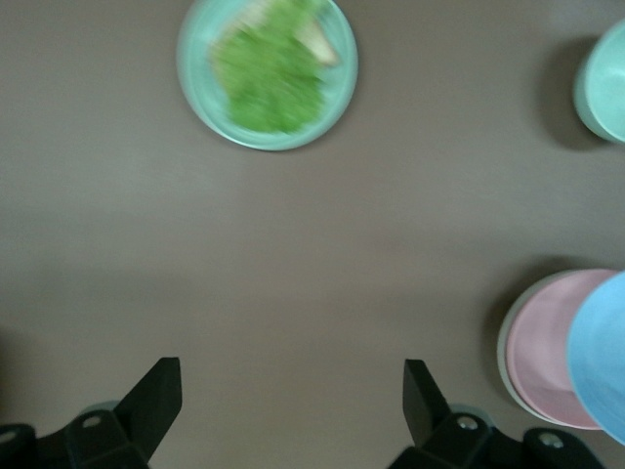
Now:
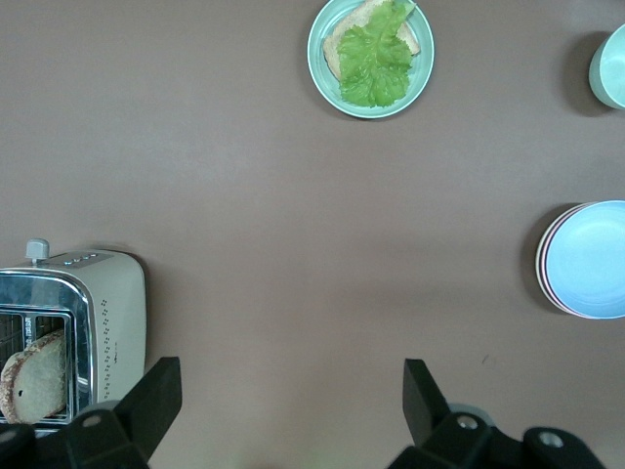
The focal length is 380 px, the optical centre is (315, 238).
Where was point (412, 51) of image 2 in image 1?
[327, 61]
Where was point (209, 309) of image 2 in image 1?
[68, 389]
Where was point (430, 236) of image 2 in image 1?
[356, 307]
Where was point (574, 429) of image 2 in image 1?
out of view
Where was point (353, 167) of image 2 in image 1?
[251, 213]
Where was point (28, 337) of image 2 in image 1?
out of view
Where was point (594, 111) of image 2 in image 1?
[582, 144]
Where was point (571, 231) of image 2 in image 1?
[550, 306]
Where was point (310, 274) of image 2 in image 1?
[196, 350]
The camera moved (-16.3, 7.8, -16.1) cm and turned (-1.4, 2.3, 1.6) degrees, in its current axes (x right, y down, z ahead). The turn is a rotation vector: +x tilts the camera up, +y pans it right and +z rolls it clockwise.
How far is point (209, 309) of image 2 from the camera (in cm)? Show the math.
In image 1: (68, 389)
Lens distortion: small
Corrected for the turn = (68, 389) rotated by (1.4, -2.3, -1.6) degrees = (53, 389)
Parallax in x = 53 - 209 = -156 px
Pixels from centre = 53 - 315 = -262 px
Depth = (focal length * move right - pixels from centre * move ahead) / parallax = (380 * (-16.3) - (-262) * (-16.1)) / (-156) = (-6194 - 4218.2) / (-156) = -10412.2 / (-156) = 66.7 cm
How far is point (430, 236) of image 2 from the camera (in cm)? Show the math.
In image 1: (356, 307)
Lens distortion: small
Corrected for the turn = (356, 307) rotated by (1.4, -2.3, -1.6) degrees = (342, 296)
Parallax in x = 342 - 430 = -88 px
Pixels from centre = 342 - 315 = 27 px
Depth = (focal length * move right - pixels from centre * move ahead) / parallax = (380 * (-16.3) - 27 * (-16.1)) / (-88) = (-6194 - (-434.7)) / (-88) = -5759.3 / (-88) = 65.4 cm
